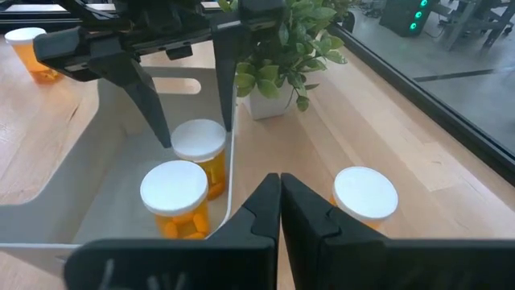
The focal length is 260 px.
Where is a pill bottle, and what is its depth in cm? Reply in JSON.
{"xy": [174, 184], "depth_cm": 18.8}
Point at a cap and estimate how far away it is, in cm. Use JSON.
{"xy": [365, 192], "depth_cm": 19.3}
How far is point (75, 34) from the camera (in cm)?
18.3
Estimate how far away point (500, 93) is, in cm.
236.4
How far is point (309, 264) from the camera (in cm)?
6.9
